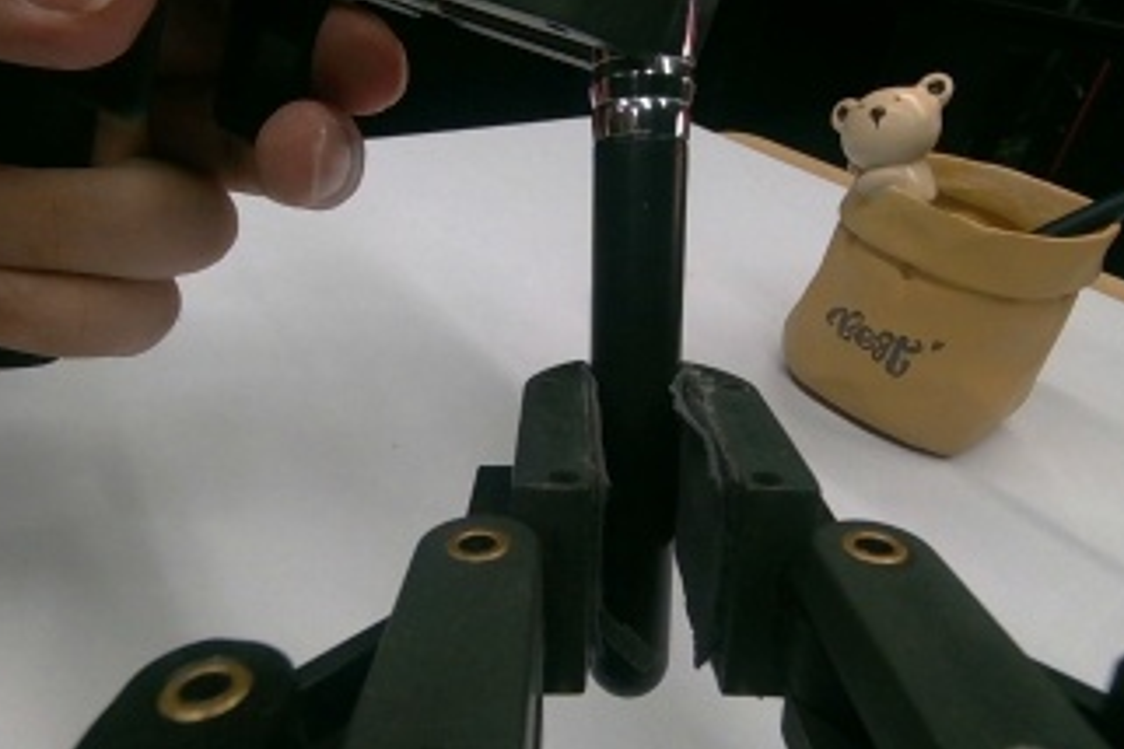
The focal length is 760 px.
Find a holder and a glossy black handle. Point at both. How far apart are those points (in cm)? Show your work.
Holder: pixel (954, 309), depth ≈ 22.3 cm
Glossy black handle: pixel (639, 376), depth ≈ 8.7 cm
Gap in the image plane ≈ 10.8 cm
Depth gap = 22.3 - 8.7 = 13.6 cm
Straight-line distance = √(gap in the image plane² + depth gap²) = √(10.8² + 13.6²) = 17.4 cm
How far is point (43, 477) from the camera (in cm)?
20.0
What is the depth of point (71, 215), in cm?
12.7
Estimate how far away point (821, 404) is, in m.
0.270
